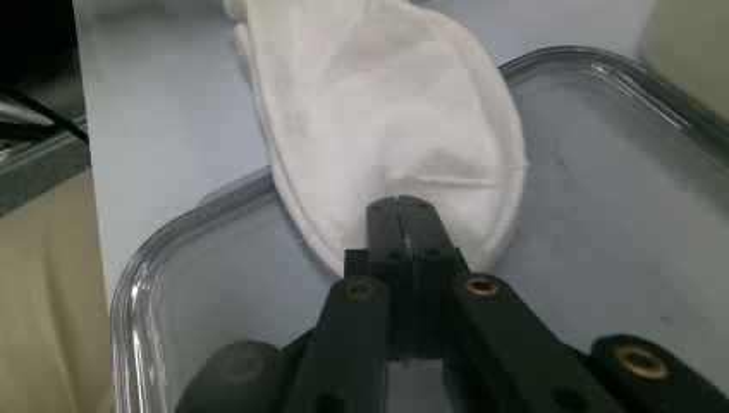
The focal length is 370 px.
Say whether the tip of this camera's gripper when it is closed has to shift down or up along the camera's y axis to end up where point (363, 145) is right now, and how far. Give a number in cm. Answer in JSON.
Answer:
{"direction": "up", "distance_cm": 2.7}

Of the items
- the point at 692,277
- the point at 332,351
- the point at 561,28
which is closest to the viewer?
the point at 332,351

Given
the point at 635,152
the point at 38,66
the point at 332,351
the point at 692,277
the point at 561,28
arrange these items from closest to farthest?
1. the point at 332,351
2. the point at 692,277
3. the point at 635,152
4. the point at 561,28
5. the point at 38,66

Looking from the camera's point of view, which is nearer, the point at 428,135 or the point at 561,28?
the point at 428,135

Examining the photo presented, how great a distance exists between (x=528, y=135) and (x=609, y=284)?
0.057m

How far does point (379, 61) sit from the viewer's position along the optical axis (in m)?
0.126

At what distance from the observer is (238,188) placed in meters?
0.139

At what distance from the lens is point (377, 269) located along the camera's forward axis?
0.235 feet

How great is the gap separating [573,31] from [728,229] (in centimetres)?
9.5

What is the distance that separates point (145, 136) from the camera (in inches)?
6.38

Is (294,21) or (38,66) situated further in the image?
(38,66)

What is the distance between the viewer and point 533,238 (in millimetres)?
114

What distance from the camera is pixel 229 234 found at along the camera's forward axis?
13.0cm

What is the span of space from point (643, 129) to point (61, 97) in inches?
62.33

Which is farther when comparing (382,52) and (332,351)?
(382,52)

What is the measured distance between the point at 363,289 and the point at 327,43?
0.101 metres

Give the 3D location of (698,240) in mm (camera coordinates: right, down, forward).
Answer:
(98, 10, 108)

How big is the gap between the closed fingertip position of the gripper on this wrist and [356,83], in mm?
53

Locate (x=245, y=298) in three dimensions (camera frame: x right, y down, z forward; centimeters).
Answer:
(-3.7, 2.9, 11.8)

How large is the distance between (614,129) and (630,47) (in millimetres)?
43

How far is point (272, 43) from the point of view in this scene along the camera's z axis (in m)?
0.139

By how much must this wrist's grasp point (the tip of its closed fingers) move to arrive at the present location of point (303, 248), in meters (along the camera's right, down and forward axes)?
(-0.029, 0.005, 0.011)

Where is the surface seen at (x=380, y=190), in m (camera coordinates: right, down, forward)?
(0.005, -0.005, 0.106)

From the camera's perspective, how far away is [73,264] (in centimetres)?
22.5

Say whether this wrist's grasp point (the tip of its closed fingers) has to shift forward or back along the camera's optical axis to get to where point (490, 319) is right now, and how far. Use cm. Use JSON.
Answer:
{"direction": "back", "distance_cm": 5.6}

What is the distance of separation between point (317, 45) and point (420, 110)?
0.162 feet

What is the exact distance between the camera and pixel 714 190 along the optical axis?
4.50 inches
